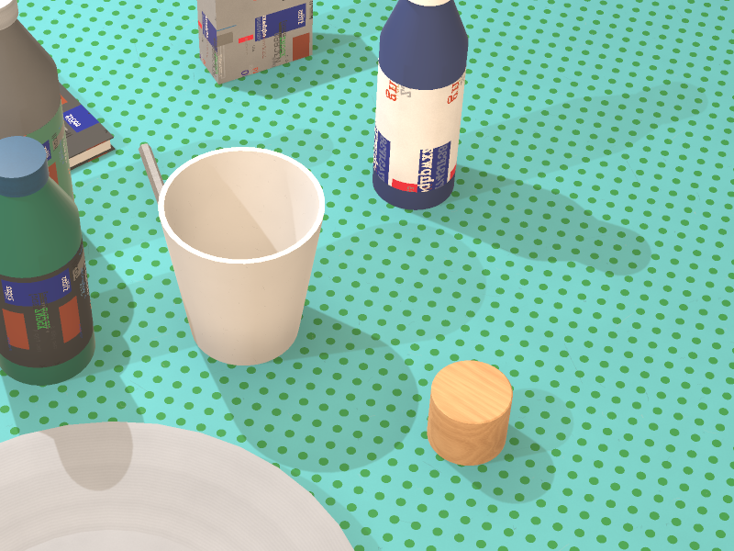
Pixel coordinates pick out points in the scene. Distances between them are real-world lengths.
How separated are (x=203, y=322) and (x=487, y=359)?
0.16 meters

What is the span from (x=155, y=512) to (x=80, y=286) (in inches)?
4.91

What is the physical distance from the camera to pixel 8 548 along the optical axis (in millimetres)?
815

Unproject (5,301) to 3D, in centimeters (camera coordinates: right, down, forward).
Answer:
(-18.4, 1.3, 84.6)

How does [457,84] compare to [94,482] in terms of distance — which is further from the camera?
[457,84]

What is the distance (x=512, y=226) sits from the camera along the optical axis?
988mm

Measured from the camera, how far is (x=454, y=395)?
85.1 centimetres

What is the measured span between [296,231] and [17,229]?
159 millimetres

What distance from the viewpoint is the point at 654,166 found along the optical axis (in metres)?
1.03

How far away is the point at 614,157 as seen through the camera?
1.03m

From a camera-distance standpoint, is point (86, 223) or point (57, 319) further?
point (86, 223)

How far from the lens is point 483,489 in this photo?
856 mm

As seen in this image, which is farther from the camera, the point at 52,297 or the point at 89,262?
the point at 89,262

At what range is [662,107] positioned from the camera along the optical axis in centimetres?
106.6

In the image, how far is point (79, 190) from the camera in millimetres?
996

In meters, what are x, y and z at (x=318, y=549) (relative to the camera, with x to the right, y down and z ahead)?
(-0.023, 0.133, 0.808)

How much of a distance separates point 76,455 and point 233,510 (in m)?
0.09
